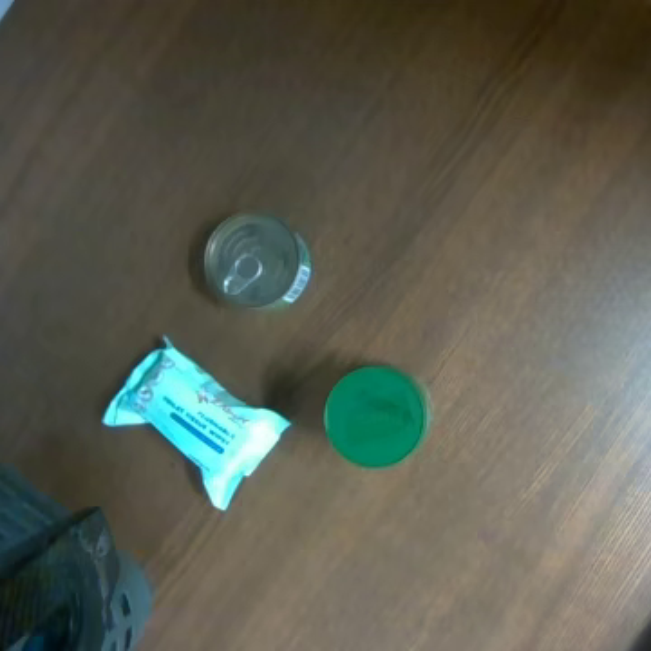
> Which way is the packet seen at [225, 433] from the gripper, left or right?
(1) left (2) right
1
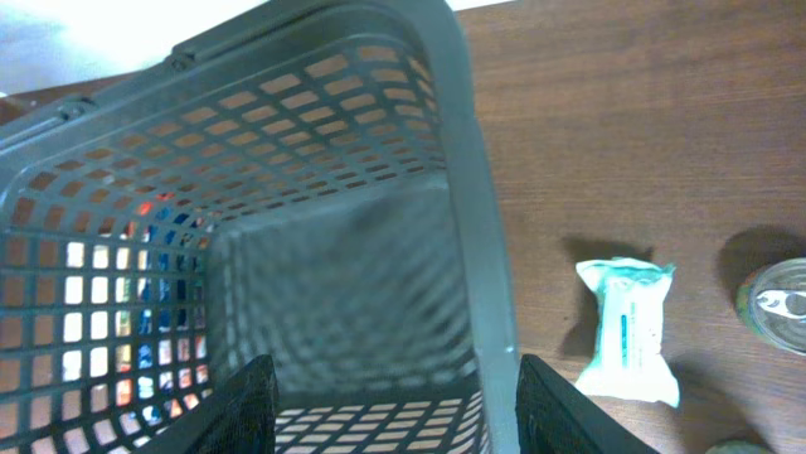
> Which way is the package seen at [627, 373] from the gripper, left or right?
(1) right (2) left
1
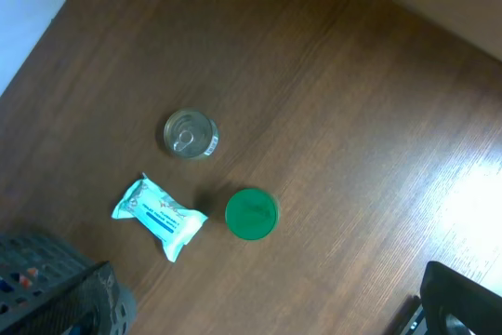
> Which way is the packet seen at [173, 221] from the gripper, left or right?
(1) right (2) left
2
